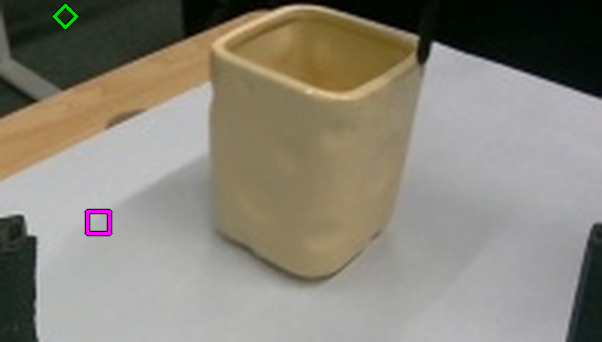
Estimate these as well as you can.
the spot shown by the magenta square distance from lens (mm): 367
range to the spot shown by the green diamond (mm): 2127
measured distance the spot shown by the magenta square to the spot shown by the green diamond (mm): 1950
